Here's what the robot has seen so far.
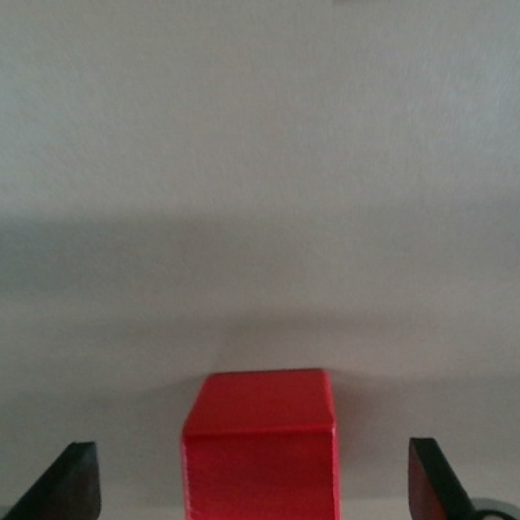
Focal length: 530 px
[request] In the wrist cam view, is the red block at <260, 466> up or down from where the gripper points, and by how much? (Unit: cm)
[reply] down: 0.3 centimeters
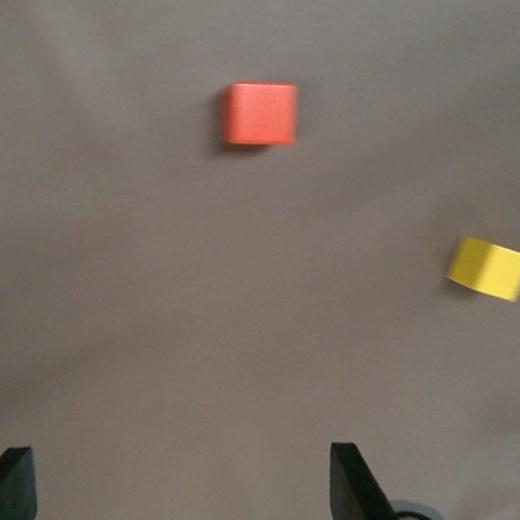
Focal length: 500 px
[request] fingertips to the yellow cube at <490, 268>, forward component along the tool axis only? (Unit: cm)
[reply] 33.7 centimeters
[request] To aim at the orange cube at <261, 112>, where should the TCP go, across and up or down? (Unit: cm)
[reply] right: 4.7 centimeters and up: 16.7 centimeters
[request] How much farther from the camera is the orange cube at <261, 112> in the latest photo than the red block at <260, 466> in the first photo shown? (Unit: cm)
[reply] 25.9 centimeters
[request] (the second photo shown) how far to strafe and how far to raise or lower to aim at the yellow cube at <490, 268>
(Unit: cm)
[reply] right: 28.4 centimeters and up: 2.9 centimeters
